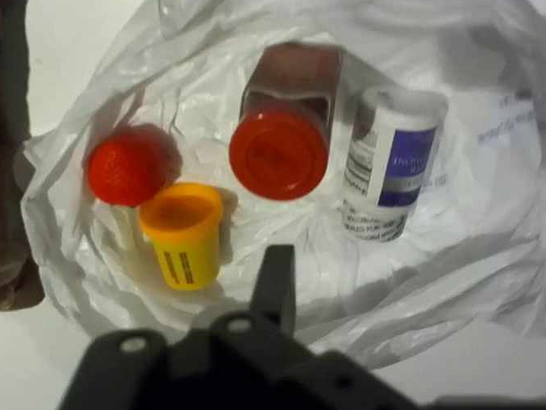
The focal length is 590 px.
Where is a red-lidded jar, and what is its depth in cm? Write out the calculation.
Position in the image: (281, 136)
Endpoints: (240, 115), (330, 127)
Size in pixels = √((330 − 240)² + (127 − 115)²) = 91 px
True size ≈ 4.0 cm
Distance = focal length × true size ÷ size in pixels = 590 × 4.0 ÷ 91 = 25.9 cm
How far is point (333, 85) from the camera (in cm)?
29.5
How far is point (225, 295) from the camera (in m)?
0.421
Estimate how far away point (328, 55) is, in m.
0.324
